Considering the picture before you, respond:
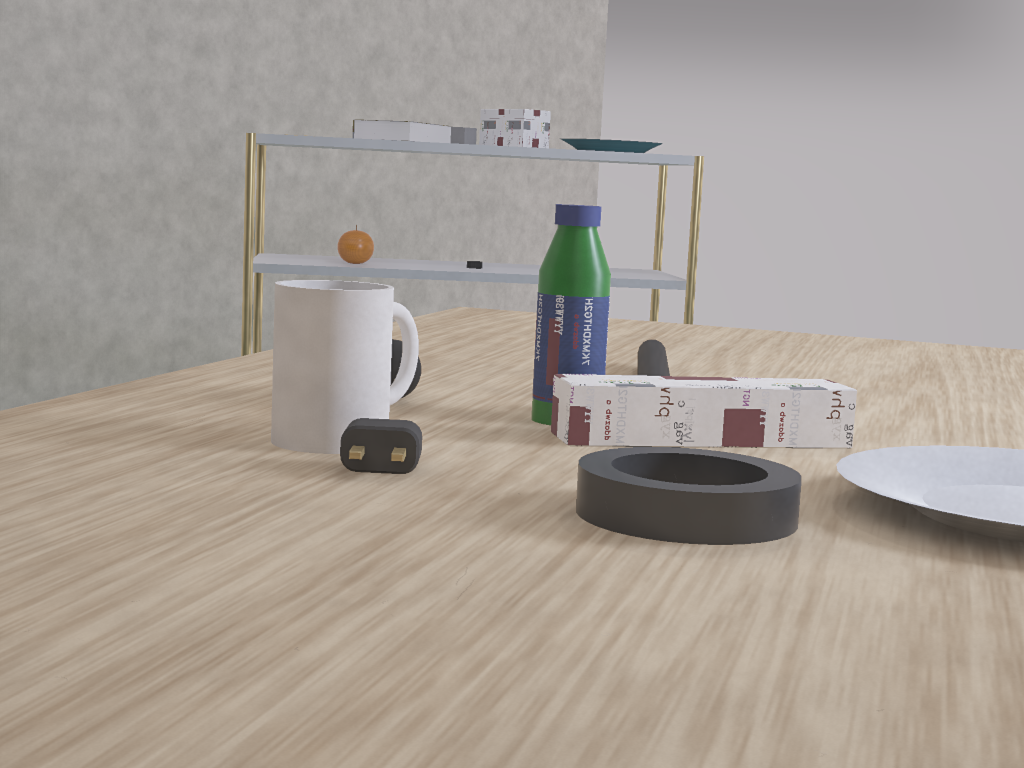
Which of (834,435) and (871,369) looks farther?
(871,369)

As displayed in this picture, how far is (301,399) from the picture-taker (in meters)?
0.81

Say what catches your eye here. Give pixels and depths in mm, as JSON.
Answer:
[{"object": "mug", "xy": [335, 360], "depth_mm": 804}, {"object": "charger", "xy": [381, 446], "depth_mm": 763}]

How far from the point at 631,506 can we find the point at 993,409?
1.819ft

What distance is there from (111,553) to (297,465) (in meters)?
0.20

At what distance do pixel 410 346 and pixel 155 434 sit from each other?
6.34 inches

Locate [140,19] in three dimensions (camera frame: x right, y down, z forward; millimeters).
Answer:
(-1151, -1129, 4452)

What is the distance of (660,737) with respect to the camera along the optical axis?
0.42m

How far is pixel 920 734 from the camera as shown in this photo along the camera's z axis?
0.43 m

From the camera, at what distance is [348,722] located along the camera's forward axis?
1.379ft

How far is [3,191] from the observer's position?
4.16m

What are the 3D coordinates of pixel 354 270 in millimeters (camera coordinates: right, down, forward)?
(-283, -204, 2585)

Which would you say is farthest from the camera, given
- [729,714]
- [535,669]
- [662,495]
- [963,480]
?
[963,480]

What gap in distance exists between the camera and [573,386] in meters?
0.86

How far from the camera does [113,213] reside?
4465 millimetres

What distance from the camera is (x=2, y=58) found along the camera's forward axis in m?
4.11

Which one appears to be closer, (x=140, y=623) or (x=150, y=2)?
(x=140, y=623)

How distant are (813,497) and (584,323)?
22.6 centimetres
